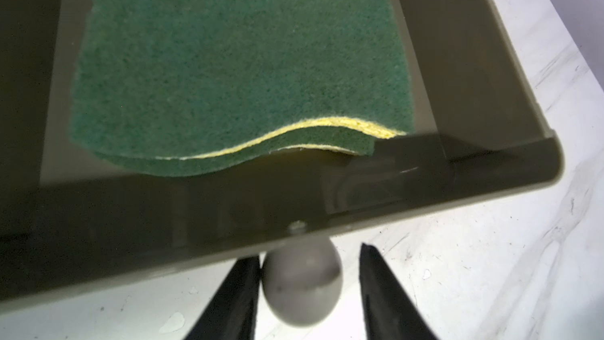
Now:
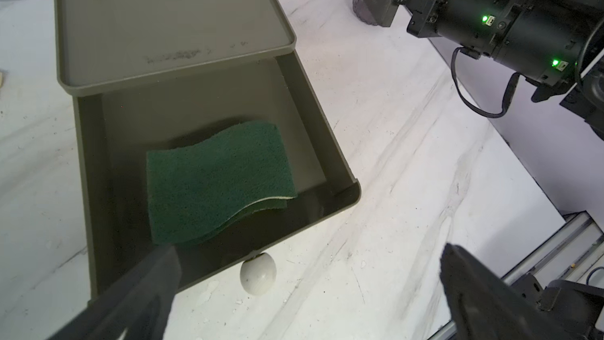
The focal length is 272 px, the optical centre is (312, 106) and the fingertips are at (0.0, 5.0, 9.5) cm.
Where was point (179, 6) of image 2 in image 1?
out of view
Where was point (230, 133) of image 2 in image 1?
out of view
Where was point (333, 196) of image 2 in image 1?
[447, 163]
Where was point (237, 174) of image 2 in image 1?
[295, 46]
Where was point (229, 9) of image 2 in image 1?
out of view
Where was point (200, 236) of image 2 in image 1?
[186, 158]
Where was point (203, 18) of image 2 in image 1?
out of view
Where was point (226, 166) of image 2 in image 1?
[275, 24]
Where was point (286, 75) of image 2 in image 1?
out of view
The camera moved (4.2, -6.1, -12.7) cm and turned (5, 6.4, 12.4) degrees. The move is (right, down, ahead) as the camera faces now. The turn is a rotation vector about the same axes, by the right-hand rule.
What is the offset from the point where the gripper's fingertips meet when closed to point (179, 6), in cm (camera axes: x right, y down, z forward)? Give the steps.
In image 1: out of view, so can't triangulate
Depth by eye ≈ 27.7 cm
Right of the camera ≈ -13.6 cm
Down from the camera ≈ -9.6 cm
From the fingertips = (right, down, depth) - fingertips = (-13.6, -9.6, 27.7) - (0.0, 5.0, 9.5) = (-13.6, -14.6, 18.2) cm
Between the fingers? no
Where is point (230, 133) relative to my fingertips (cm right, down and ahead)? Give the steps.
In image 1: out of view, so can't triangulate
Depth by eye ≈ 24.0 cm
Right of the camera ≈ -7.3 cm
Down from the camera ≈ 2.2 cm
From the fingertips = (right, down, depth) - fingertips = (-7.3, 2.2, 24.0) - (0.0, 5.0, 9.5) = (-7.3, -2.8, 14.5) cm
Between the fingers? no
